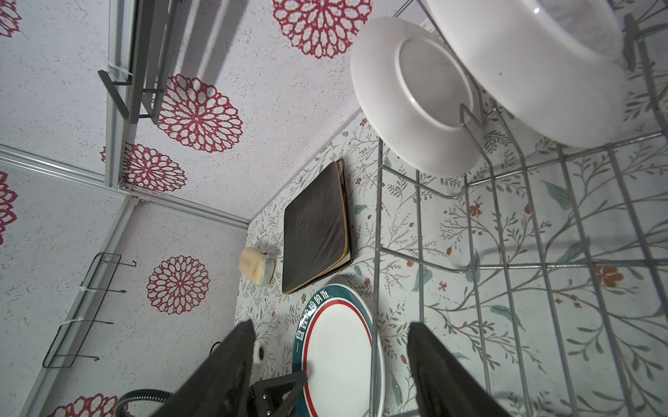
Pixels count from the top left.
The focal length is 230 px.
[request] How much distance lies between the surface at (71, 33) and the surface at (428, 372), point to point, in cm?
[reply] 67.5 centimetres
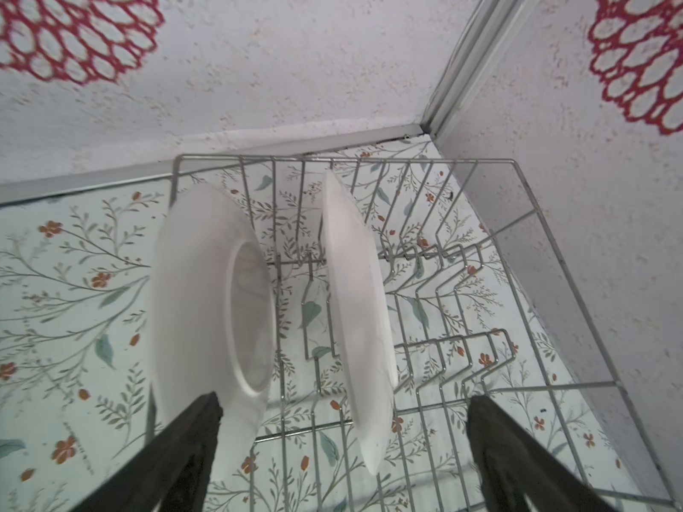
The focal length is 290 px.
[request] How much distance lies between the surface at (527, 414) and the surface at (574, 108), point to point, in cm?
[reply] 33.1 centimetres
